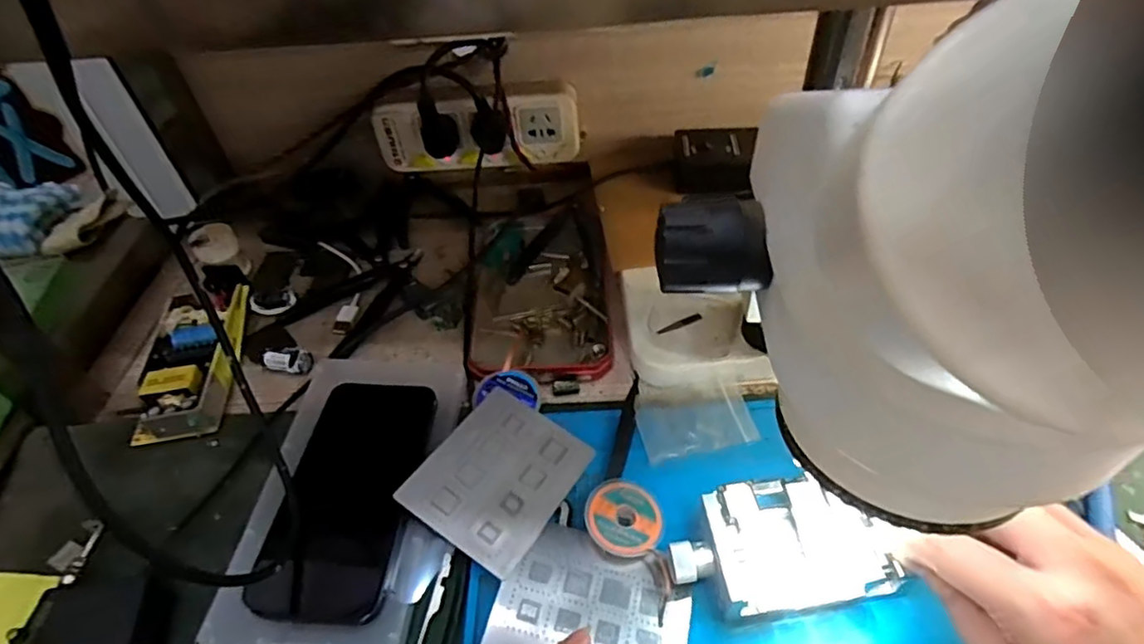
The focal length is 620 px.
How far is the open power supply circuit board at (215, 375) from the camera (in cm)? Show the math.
Opposite edges: (248, 287), (130, 445)
Actual span ≈ 14.4 cm
Span in pixels = √((248 − 130)² + (445 − 287)²) = 197 px
Depth = focal length × actual span ÷ span in pixels = 620 × 14.4 ÷ 197 = 45.3 cm
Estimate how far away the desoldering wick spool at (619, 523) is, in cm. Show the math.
Opposite edges: (623, 480), (624, 558)
Actual span ≈ 4.5 cm
Span in pixels = √((624 − 623)² + (558 − 480)²) = 78 px
Depth = focal length × actual span ÷ span in pixels = 620 × 4.5 ÷ 78 = 35.8 cm
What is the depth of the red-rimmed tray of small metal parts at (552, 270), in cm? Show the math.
Opposite edges: (587, 181), (587, 380)
Actual span ≈ 16.6 cm
Span in pixels = 380 − 181 = 199 px
Depth = focal length × actual span ÷ span in pixels = 620 × 16.6 ÷ 199 = 51.7 cm
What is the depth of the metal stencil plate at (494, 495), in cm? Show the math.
Opposite edges: (543, 414), (449, 542)
Actual span ≈ 9.5 cm
Span in pixels = √((543 − 449)² + (542 − 414)²) = 159 px
Depth = focal length × actual span ÷ span in pixels = 620 × 9.5 ÷ 159 = 37.0 cm
